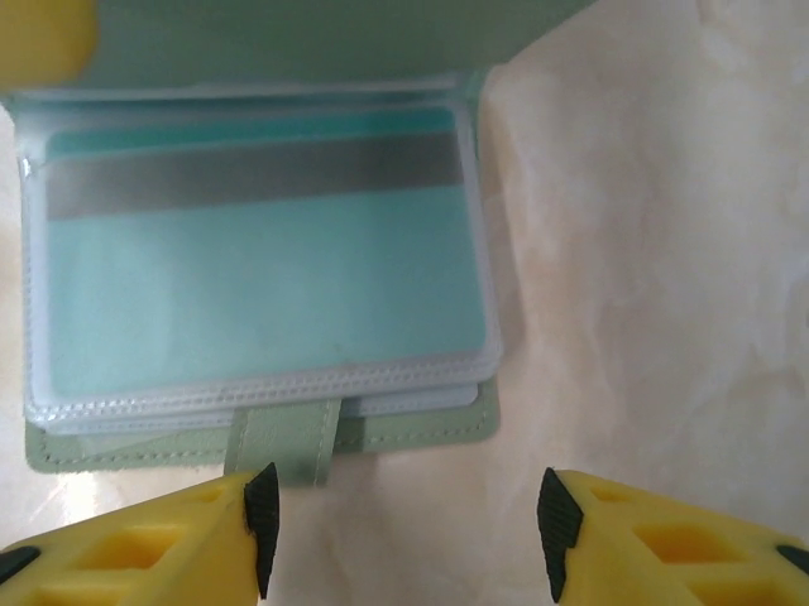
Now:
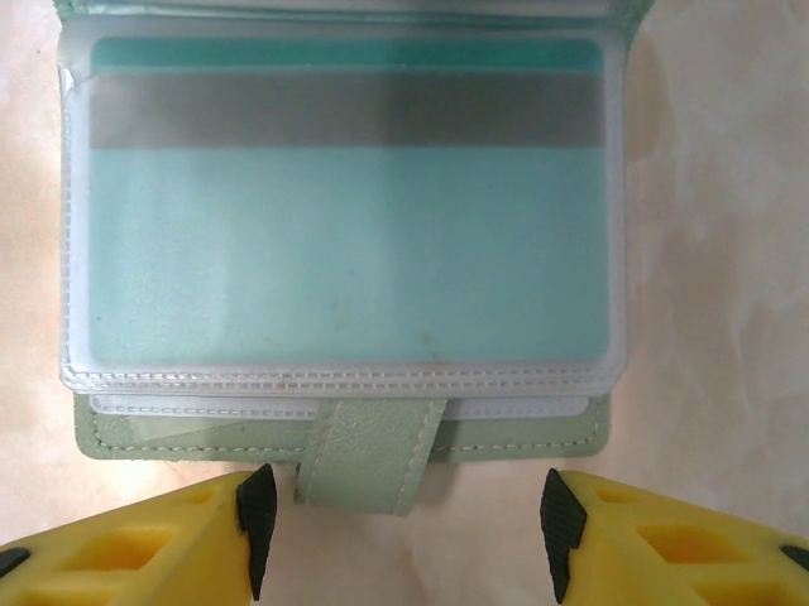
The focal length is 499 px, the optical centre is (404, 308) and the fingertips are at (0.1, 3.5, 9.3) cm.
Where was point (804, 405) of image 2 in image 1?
[654, 385]
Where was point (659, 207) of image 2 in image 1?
[515, 231]
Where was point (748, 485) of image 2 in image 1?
[619, 458]
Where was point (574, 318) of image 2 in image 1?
[450, 320]
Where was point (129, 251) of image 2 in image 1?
[83, 302]
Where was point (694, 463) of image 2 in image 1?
[572, 442]
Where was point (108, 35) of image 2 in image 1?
[59, 131]
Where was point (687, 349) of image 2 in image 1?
[552, 344]
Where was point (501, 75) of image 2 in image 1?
[375, 135]
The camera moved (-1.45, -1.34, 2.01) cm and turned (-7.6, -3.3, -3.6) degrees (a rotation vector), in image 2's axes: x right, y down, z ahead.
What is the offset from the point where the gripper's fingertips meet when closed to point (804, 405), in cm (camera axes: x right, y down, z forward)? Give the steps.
Match in image 1: (654, 385)
Lens distortion: small
Corrected for the turn = (654, 385) rotated by (7.6, 3.3, 3.6) degrees = (684, 336)
Shift in x = 684 − 804 = -120 px
Pixels from centre = 684 − 404 = 280 px
Depth = (focal length × move right − pixels from centre × move ahead) / shift = (499 × (-1.45) − 280 × 2.01) / (-120) = (-723.55 − 562.8) / (-120) = -1286.35 / (-120) = 10.7 cm
Right of the camera = (x − centre x) × depth / focal length = (804 − 404) × 10.7 / 499 = 8.6 cm
Down from the camera = (y − centre y) × depth / focal length = (405 − 308) × 10.7 / 499 = 2.1 cm
Offset = (right, down, depth) − fingertips = (8.6, 2.1, 10.7) − (0.1, 3.5, 9.3) = (8.5, -1.4, 1.4) cm
Between the fingers? no
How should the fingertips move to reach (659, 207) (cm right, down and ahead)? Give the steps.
Match in image 1: (515, 231)
Lens distortion: small
Corrected for the turn = (515, 231) rotated by (7.6, 3.3, 3.6) degrees = (556, 168)
Shift in x = 556 − 659 = -103 px
Pixels from centre = 556 − 404 = 152 px
Depth = (focal length × move right − pixels from centre × move ahead) / shift = (499 × (-1.45) − 152 × 2.01) / (-103) = (-723.55 − 305.52) / (-103) = -1029.07 / (-103) = 10.0 cm
Right of the camera = (x − centre x) × depth / focal length = (659 − 404) × 10.0 / 499 = 5.1 cm
Down from the camera = (y − centre y) × depth / focal length = (207 − 308) × 10.0 / 499 = -2.0 cm
Offset = (right, down, depth) − fingertips = (5.1, -2.0, 10.0) − (0.1, 3.5, 9.3) = (5.0, -5.5, 0.7) cm
Between the fingers? no
